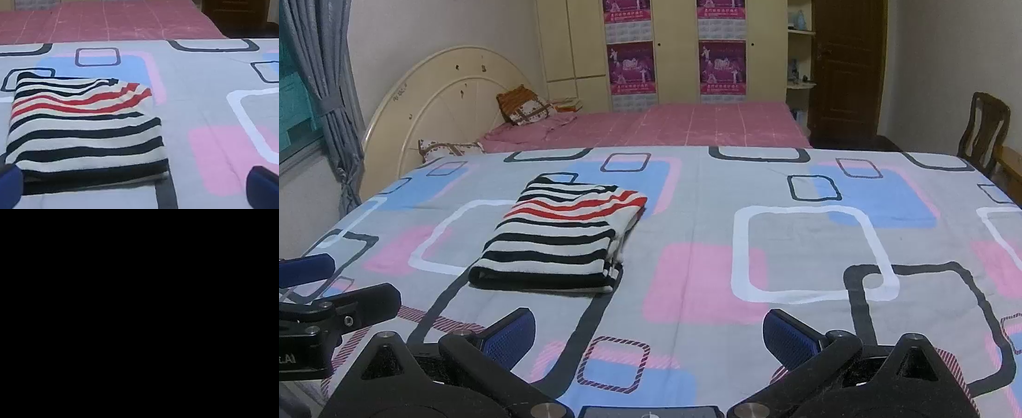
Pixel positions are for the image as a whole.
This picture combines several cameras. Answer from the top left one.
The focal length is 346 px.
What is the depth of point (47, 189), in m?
0.407
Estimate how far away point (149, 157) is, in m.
0.425
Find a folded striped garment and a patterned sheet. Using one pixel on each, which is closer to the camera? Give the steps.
Folded striped garment: at (85, 126), depth ≈ 46.0 cm
Patterned sheet: at (260, 105), depth ≈ 61.9 cm
Compare the depths: 46.0 < 61.9
Closer to the camera: folded striped garment
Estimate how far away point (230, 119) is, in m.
0.578
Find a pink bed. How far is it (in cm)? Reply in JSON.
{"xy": [75, 20], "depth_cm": 187.6}
